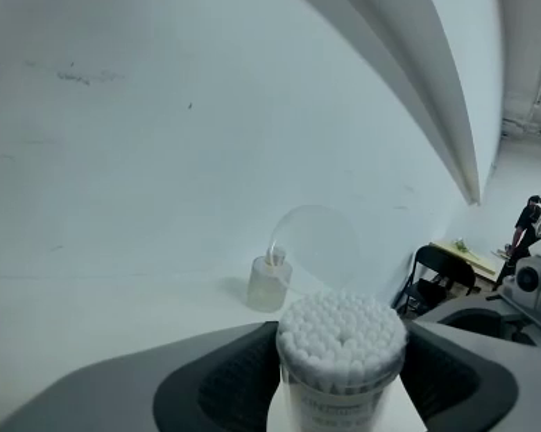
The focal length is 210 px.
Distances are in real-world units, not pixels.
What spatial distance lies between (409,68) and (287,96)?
538 mm

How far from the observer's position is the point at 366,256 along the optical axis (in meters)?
0.79

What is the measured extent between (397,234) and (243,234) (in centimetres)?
82.5

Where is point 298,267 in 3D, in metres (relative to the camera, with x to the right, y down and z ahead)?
(0.068, 0.132, 0.524)

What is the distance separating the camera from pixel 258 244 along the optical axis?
1.549 ft

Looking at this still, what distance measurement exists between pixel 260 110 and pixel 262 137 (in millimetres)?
51

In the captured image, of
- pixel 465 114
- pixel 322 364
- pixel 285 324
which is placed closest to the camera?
pixel 322 364

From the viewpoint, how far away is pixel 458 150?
3.325ft

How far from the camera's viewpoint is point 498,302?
87mm

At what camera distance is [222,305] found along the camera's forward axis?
340 mm

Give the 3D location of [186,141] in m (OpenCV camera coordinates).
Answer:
(-0.135, -0.114, 0.332)

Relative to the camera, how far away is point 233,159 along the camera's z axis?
38.2 cm

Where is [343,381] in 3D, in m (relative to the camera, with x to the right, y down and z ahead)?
(0.025, 0.069, 0.070)

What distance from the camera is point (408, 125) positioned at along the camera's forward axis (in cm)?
64.7

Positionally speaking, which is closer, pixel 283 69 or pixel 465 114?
pixel 283 69

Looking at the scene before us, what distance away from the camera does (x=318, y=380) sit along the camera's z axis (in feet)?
0.24

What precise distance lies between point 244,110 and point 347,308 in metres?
0.36

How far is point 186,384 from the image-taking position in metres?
0.06

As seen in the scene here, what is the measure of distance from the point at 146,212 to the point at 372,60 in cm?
62.7

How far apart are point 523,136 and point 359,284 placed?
15.237 feet

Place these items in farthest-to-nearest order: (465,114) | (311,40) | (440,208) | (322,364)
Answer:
(440,208) > (465,114) > (311,40) > (322,364)

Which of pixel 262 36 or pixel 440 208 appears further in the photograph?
pixel 440 208

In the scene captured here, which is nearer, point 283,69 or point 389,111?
point 283,69
